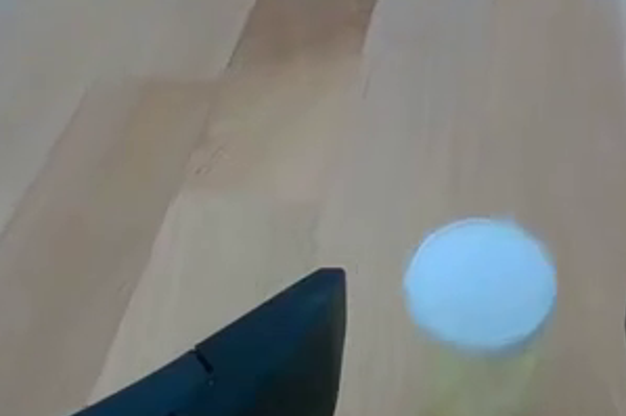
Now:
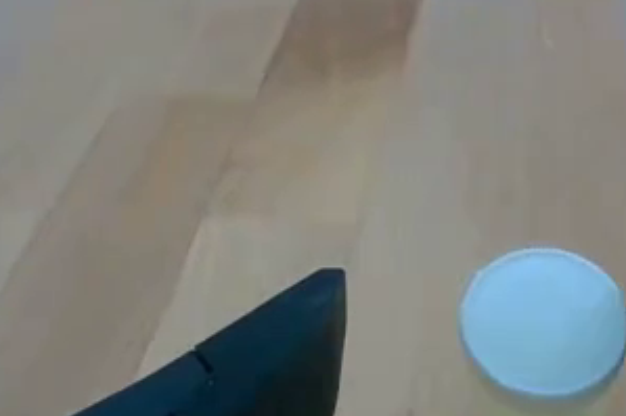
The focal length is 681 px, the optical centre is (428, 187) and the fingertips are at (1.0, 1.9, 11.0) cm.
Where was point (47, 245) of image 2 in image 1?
[26, 223]
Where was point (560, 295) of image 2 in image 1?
[496, 258]
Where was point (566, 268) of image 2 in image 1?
[501, 234]
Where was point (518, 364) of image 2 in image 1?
[459, 321]
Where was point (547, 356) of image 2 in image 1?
[485, 313]
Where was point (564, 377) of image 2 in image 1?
[499, 330]
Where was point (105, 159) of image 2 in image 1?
[80, 140]
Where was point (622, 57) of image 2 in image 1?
[575, 37]
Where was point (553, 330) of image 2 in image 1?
[491, 290]
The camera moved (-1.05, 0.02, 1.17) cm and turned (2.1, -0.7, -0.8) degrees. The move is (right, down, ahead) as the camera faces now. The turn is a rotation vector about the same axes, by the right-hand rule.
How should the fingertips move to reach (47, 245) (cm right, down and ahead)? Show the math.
Match in image 1: (26, 223)
Lens distortion: small, but the parallax is too slight for a reliable depth
Depth by eye: about 19.4 cm
Right of the camera: about -11.0 cm
Down from the camera: about 1.7 cm
Offset = (right, down, depth) - fingertips = (-11.0, 1.7, 19.4) - (1.0, 1.9, 11.0) = (-12.0, -0.2, 8.4) cm
If I closed now, would that point be between the fingertips? no
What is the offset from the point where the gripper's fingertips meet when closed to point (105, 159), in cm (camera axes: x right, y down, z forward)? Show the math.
Match in image 1: (80, 140)
Lens distortion: small, but the parallax is too slight for a reliable depth
Depth by eye: about 21.4 cm
Right of the camera = (x - centre x) * depth / focal length = (105 - 428) * 21.4 / 681 = -10.2 cm
Down from the camera = (y - centre y) * depth / focal length = (159 - 187) * 21.4 / 681 = -0.9 cm
Offset = (right, down, depth) - fingertips = (-10.2, -0.9, 21.4) - (1.0, 1.9, 11.0) = (-11.2, -2.8, 10.4) cm
If I closed now, would that point be between the fingertips? no
